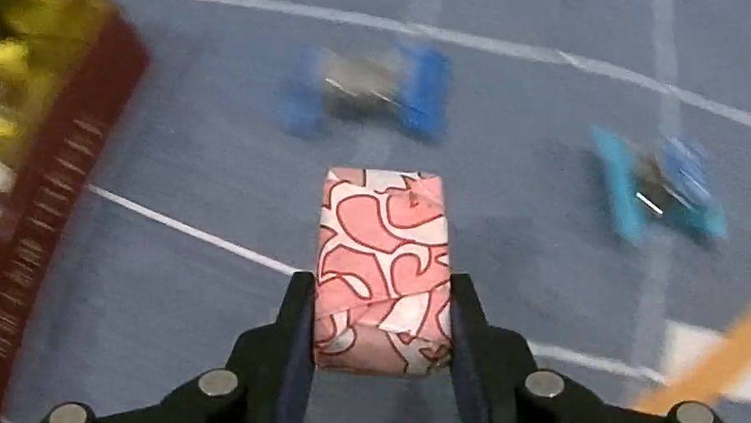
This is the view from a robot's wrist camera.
**the pink patterned block at (381,276), width
Report lengths in m. Leave out the unit.**
0.030

